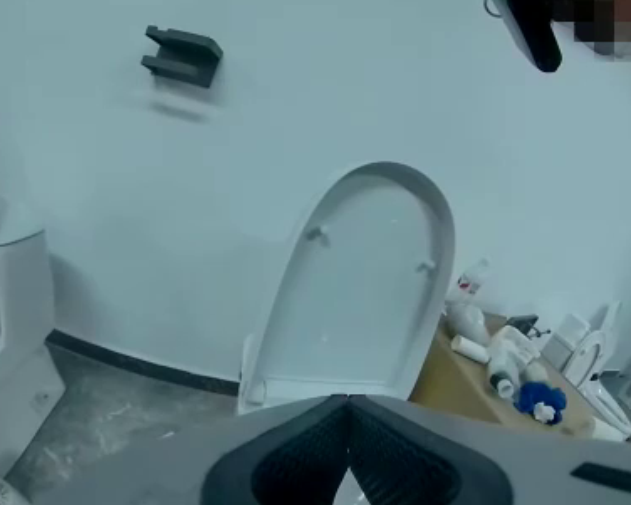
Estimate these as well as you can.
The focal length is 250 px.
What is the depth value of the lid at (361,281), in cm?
49

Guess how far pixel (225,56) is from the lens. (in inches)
21

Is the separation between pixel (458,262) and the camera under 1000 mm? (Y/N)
Y

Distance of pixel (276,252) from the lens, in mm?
715

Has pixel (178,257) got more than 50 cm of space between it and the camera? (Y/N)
Y

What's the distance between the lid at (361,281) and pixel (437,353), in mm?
279

